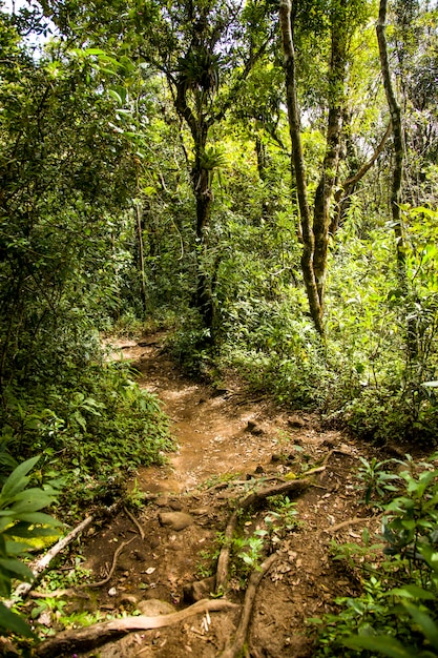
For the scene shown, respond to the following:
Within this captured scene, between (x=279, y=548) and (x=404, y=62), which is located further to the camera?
(x=404, y=62)

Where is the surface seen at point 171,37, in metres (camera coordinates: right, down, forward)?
(-1.01, -6.25, 8.55)

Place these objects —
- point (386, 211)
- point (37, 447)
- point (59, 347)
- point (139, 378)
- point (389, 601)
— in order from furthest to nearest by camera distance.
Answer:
point (386, 211), point (139, 378), point (59, 347), point (37, 447), point (389, 601)

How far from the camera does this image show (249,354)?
8.89 m

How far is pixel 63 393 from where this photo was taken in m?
5.32

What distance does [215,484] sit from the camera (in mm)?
4969

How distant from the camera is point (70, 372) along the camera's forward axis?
5828 millimetres

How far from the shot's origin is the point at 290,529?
12.0 ft

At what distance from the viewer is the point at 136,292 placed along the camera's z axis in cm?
1717

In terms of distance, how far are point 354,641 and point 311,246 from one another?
257 inches

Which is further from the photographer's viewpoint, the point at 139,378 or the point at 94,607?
the point at 139,378

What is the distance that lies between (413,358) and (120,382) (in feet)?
11.8

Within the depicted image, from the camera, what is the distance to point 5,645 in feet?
7.57

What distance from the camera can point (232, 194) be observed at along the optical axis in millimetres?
12750

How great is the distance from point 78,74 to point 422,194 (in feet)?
36.9

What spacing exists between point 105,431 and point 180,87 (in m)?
7.55

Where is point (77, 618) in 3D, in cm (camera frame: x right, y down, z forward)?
(-100, 204, 281)

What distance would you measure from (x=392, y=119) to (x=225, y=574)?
6.64 metres

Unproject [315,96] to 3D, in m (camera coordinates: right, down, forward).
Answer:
(2.36, -5.68, 9.74)

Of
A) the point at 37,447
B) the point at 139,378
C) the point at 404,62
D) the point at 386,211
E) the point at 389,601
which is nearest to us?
the point at 389,601

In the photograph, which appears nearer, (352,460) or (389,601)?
(389,601)

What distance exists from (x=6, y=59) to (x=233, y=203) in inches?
329

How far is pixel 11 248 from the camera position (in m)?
4.40
